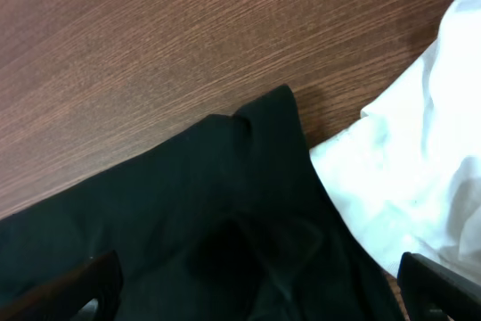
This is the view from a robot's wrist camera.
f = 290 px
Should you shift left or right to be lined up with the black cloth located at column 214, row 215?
left
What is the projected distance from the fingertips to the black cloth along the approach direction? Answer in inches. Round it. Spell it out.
three inches
